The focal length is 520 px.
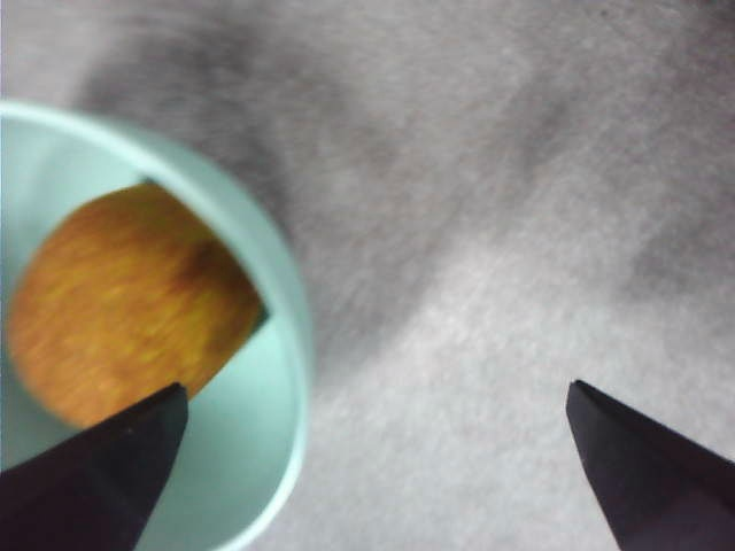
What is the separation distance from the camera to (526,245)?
5.82 inches

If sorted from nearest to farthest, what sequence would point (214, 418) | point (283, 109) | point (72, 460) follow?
1. point (72, 460)
2. point (283, 109)
3. point (214, 418)

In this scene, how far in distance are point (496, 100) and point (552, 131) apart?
0.055ft

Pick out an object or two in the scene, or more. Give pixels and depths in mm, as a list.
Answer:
- fruit (128,303): 122 mm

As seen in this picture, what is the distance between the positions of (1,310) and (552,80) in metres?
0.19

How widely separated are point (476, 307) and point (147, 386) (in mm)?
93

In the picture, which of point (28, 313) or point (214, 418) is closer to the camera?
point (28, 313)

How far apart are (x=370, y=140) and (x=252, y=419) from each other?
0.09 metres

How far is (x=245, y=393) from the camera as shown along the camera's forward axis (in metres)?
0.17

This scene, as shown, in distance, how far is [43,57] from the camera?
0.485ft

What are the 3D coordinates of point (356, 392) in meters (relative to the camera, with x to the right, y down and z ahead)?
(-0.007, 0.040, 0.174)

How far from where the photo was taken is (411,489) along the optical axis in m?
0.19

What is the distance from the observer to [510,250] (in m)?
0.15

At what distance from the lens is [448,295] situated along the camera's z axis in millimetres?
157

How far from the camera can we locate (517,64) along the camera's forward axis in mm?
132

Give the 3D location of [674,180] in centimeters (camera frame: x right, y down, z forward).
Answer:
(7.8, -2.5, 13.6)

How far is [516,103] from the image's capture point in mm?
135

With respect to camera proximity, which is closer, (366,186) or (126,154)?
(126,154)
